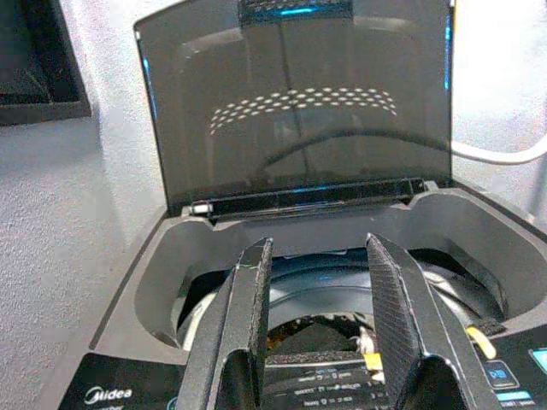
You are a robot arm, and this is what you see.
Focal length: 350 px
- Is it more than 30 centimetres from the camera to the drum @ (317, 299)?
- Yep.
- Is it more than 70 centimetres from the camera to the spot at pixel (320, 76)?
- Nope.
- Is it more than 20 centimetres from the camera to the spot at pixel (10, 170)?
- Yep.
